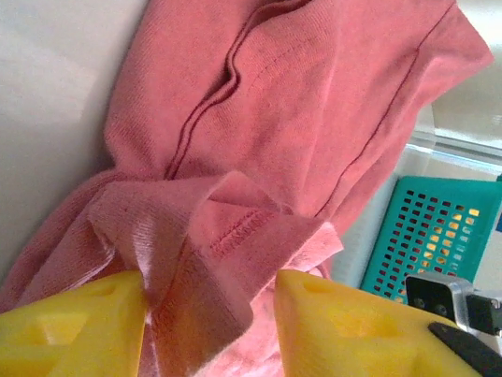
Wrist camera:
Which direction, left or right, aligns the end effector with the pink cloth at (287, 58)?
Right
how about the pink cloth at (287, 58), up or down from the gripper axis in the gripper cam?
Up
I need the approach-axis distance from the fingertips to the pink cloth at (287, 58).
~6.2 cm
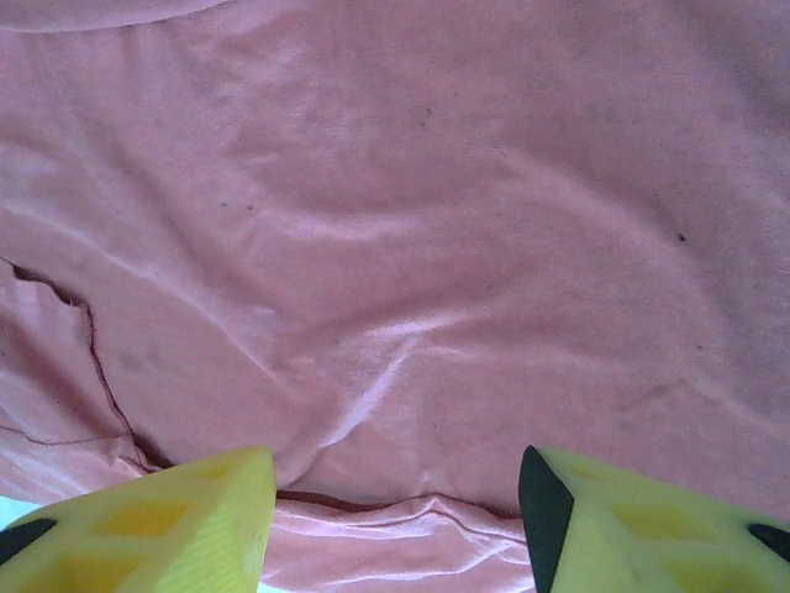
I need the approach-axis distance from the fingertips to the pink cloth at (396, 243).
~11.5 cm
